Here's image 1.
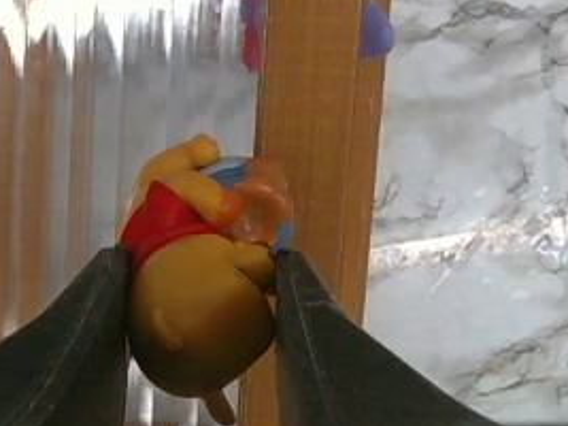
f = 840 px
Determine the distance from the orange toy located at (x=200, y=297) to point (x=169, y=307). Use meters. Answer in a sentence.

The straight-line distance between the orange toy located at (x=200, y=297) and point (x=169, y=307) is 0.005 metres.

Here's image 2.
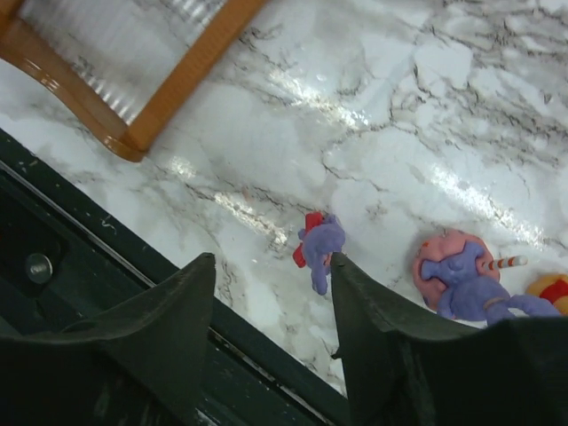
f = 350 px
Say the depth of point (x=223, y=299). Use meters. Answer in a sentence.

From the viewpoint of this photo, point (x=223, y=299) is 0.307 metres away.

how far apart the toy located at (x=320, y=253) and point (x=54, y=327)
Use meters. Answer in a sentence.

Measured point to point, the toy located at (x=320, y=253) and point (x=54, y=327) are 0.286 metres apart.

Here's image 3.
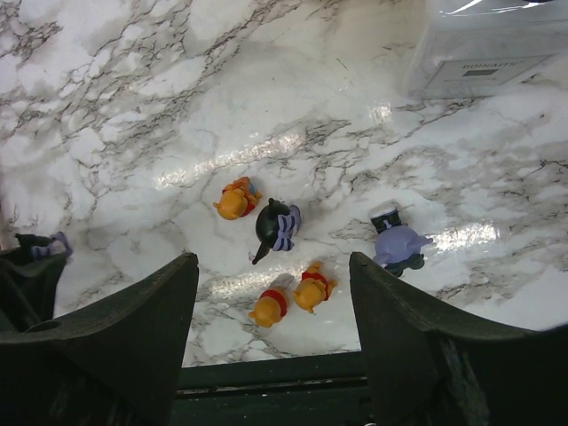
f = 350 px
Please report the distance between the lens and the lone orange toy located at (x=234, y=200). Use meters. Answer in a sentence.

The camera sees the lone orange toy located at (x=234, y=200) at a depth of 0.288 metres.

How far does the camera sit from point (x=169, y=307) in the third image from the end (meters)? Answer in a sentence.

From where the picture was taken, point (x=169, y=307) in the third image from the end is about 0.132 metres away.

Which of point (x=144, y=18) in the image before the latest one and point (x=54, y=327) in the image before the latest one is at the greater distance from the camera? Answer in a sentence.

Comparing point (x=144, y=18) in the image before the latest one with point (x=54, y=327) in the image before the latest one, the object at greater depth is point (x=54, y=327) in the image before the latest one.

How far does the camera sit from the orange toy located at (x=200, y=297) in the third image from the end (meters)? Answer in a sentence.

The distance between the camera and the orange toy located at (x=200, y=297) in the third image from the end comes out to 0.132 metres.

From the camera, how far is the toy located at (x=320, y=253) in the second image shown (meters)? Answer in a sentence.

The depth at the toy located at (x=320, y=253) in the second image shown is 0.239 metres.

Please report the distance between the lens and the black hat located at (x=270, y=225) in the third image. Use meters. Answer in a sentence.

From the lens, the black hat located at (x=270, y=225) in the third image is about 0.271 metres away.

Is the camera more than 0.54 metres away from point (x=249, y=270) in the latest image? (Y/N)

N.

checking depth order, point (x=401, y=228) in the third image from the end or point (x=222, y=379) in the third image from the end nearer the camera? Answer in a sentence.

Between point (x=401, y=228) in the third image from the end and point (x=222, y=379) in the third image from the end, the one more in the foreground is point (x=222, y=379) in the third image from the end.

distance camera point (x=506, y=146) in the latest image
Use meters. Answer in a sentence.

From where the picture was taken, point (x=506, y=146) in the latest image is about 0.272 metres away.

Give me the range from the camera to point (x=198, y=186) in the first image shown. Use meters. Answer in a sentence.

Judging by eye, point (x=198, y=186) in the first image shown is 0.149 metres from the camera.

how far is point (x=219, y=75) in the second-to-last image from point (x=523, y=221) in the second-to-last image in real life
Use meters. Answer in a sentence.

The distance separating point (x=523, y=221) in the second-to-last image and point (x=219, y=75) in the second-to-last image is roughly 0.260 metres.

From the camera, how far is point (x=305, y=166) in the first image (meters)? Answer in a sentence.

The distance from the camera to point (x=305, y=166) in the first image is 0.175 metres.

